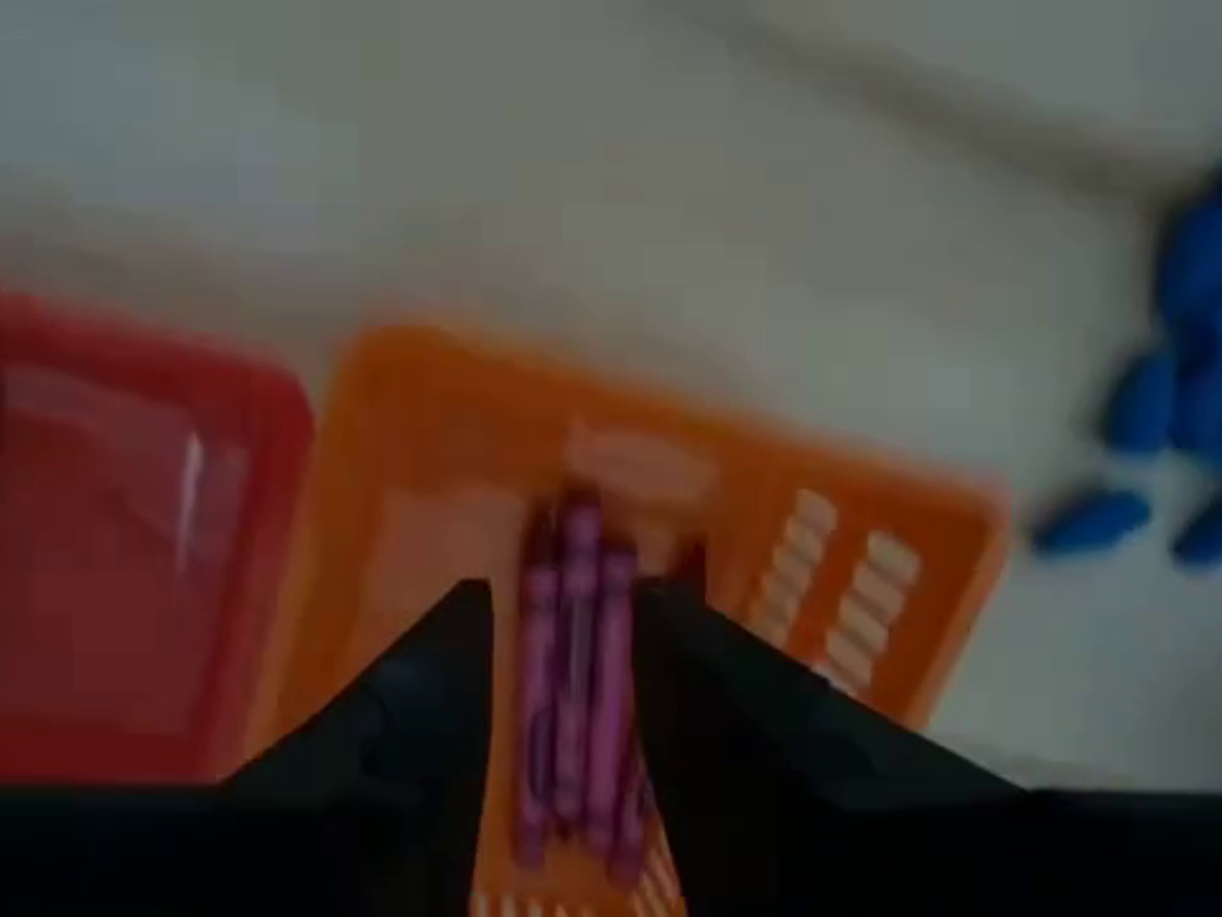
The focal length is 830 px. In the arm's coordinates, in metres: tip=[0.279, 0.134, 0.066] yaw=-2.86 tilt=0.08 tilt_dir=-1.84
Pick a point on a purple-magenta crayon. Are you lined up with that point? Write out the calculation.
Purple-magenta crayon: at (540, 574)
Where the gripper would land: (526, 451)
Error right in the image ≈ 0.004 m
Error up in the image ≈ -0.027 m
Image right, in the arm's axes = (cos(yaw), sin(yaw)) = (cos(-2.86), sin(-2.86)) = (-0.961, -0.278)
Image up, in the arm's axes = (-sin(yaw), cos(yaw)) = (0.278, -0.961)
Move = error right × image right + error up × image up = 0.004 × (-0.961, -0.278) + (-0.027) × (0.278, -0.961) = (-0.011, 0.025) m
Goal = tip + move = (0.279, 0.134) + (-0.011, 0.025) = (0.268, 0.159) m
Length of the move = √((-0.011)² + 0.025²) = 0.027 m
Lined up (within 0.02 m)? 0.027 ≥ 0.02, so no
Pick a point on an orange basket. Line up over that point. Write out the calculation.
Orange basket: at (856, 551)
Where the gripper would land: (526, 451)
Error right in the image ≈ 0.064 m
Error up in the image ≈ -0.014 m
Image right, in the arm's axes = (cos(yaw), sin(yaw)) = (cos(-2.86), sin(-2.86)) = (-0.961, -0.278)
Image up, in the arm's axes = (-sin(yaw), cos(yaw)) = (0.278, -0.961)
Move = error right × image right + error up × image up = 0.064 × (-0.961, -0.278) + (-0.014) × (0.278, -0.961) = (-0.065, -0.004) m
Goal = tip + move = (0.279, 0.134) + (-0.065, -0.004) = (0.214, 0.130) m
Length of the move = √((-0.065)² + (-0.004)²) = 0.065 m
Lined up to begin with (within 0.02 m)? 0.065 ≥ 0.02, so no
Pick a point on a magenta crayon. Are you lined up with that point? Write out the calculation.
Magenta crayon: at (614, 625)
Where the gripper would land: (526, 451)
Error right in the image ≈ 0.020 m
Error up in the image ≈ -0.039 m
Image right, in the arm's axes = (cos(yaw), sin(yaw)) = (cos(-2.86), sin(-2.86)) = (-0.961, -0.278)
Image up, in the arm's axes = (-sin(yaw), cos(yaw)) = (0.278, -0.961)
Move = error right × image right + error up × image up = 0.020 × (-0.961, -0.278) + (-0.039) × (0.278, -0.961) = (-0.030, 0.032) m
Goal = tip + move = (0.279, 0.134) + (-0.030, 0.032) = (0.249, 0.166) m
Length of the move = √((-0.030)² + 0.032²) = 0.044 m
Lined up (within 0.02 m)? 0.044 ≥ 0.02, so no
